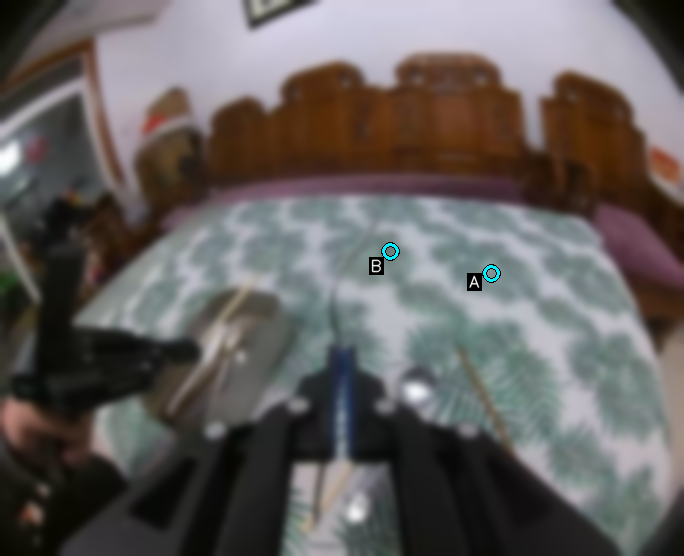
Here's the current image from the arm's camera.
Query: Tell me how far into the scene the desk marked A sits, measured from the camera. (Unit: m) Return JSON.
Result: {"result_m": 0.367}
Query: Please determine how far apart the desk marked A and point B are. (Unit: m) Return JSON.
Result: {"result_m": 0.182}
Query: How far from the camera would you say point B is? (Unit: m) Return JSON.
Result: {"result_m": 0.463}
